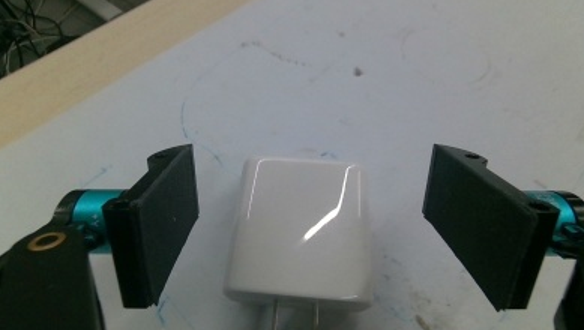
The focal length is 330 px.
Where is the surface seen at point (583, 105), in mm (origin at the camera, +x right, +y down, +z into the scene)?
(154, -31, 175)

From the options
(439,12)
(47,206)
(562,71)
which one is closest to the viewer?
(47,206)

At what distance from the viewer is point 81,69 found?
20.7 cm

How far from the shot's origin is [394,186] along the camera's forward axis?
0.487ft

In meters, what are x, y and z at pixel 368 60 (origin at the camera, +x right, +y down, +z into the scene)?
(0.044, -0.061, 0.190)

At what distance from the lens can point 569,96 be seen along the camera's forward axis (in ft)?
0.586

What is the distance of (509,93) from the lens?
17.9 cm

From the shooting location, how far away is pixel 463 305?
0.405ft

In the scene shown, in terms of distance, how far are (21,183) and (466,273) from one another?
196mm

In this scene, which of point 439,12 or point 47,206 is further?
point 439,12

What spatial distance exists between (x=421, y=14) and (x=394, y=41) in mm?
35

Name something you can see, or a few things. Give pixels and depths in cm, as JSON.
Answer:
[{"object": "white charger", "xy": [301, 233], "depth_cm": 11.0}]

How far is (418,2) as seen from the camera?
21.9 cm

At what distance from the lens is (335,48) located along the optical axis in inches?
7.64

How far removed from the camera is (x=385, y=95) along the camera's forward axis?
0.578 ft

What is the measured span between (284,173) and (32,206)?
0.374 feet

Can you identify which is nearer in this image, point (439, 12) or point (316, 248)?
point (316, 248)

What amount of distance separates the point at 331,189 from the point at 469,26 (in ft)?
0.540
